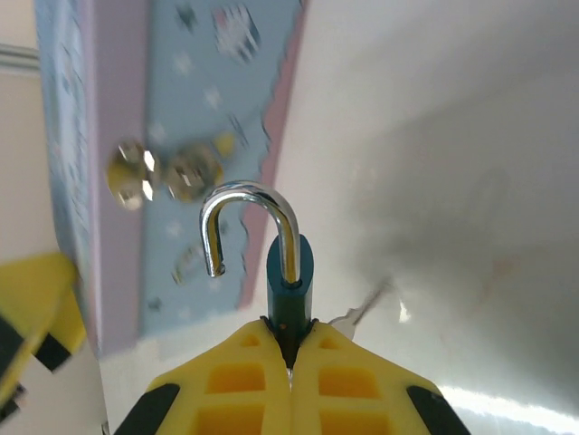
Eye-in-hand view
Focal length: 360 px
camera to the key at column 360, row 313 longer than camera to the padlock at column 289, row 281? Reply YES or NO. YES
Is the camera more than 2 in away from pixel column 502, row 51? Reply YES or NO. YES
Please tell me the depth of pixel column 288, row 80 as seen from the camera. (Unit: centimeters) approximately 14.3 cm
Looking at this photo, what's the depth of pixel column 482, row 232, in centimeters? approximately 9.3 cm
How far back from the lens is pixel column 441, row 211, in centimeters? approximately 10.2 cm
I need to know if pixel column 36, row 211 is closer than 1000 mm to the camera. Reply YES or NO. YES
